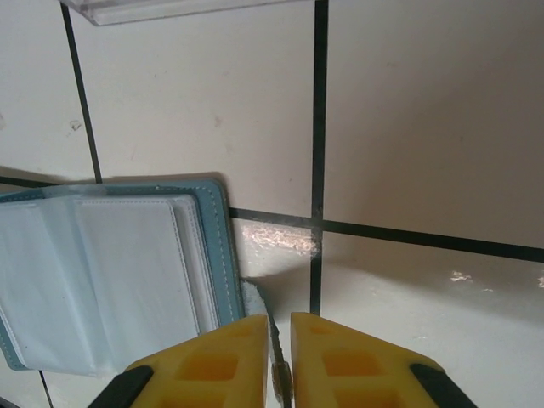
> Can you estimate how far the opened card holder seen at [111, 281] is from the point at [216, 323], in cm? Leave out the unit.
5.3
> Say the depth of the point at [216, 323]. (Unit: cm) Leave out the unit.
13.5
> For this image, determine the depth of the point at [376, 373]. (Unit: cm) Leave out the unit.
6.3
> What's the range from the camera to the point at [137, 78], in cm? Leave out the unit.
12.1
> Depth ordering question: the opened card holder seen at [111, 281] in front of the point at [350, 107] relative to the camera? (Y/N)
N
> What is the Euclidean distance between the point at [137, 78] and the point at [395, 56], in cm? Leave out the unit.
8.9
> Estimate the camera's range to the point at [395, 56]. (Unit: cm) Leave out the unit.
8.6
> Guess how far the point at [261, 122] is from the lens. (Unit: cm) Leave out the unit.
10.7
